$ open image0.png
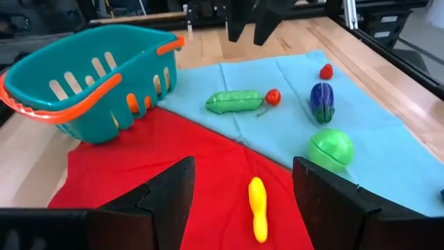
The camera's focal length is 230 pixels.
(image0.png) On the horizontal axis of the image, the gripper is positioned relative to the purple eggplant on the left.
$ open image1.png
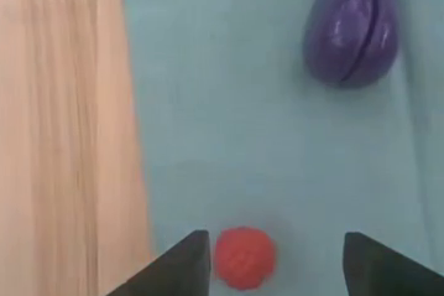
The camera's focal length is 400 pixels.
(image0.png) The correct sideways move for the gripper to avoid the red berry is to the left.
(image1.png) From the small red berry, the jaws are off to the right as seen in the photo.
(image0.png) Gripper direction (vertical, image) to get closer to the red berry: up.
